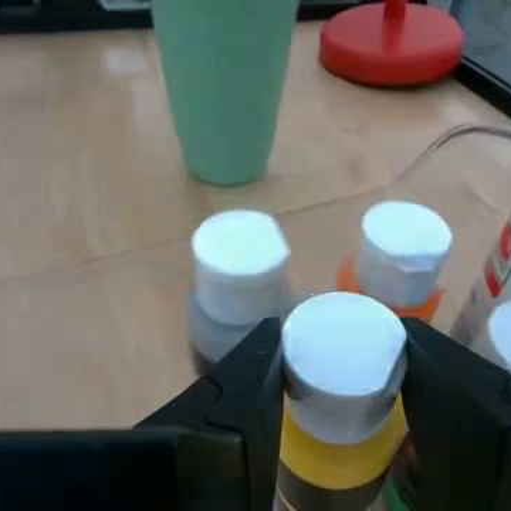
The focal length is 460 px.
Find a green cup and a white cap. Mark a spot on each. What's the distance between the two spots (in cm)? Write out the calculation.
Green cup: pixel (223, 37), depth ≈ 23.3 cm
White cap: pixel (342, 332), depth ≈ 8.9 cm
Gap in the image plane ≈ 13.4 cm
Depth gap = 23.3 - 8.9 = 14.4 cm
Distance = √(gap in the image plane² + depth gap²) = √(13.4² + 14.4²) = 19.7 cm
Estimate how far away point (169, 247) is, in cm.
27.0
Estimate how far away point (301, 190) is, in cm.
32.0
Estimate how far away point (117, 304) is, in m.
0.236
